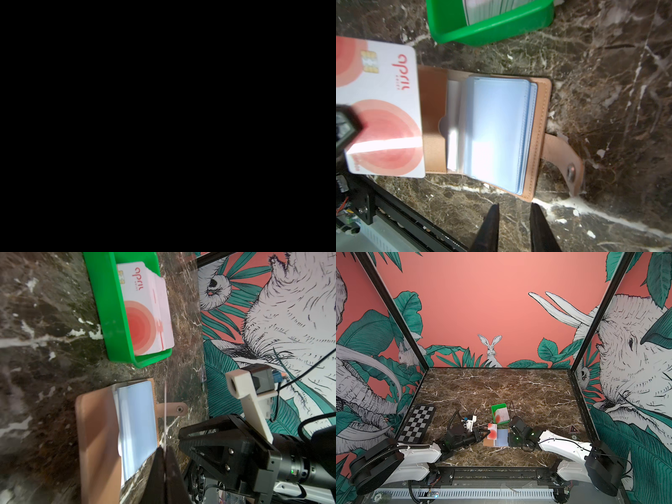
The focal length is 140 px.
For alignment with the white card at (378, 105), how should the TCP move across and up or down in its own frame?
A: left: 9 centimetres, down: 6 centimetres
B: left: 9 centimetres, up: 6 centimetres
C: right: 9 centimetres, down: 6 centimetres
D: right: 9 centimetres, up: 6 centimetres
B
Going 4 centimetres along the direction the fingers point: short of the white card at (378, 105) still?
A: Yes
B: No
B
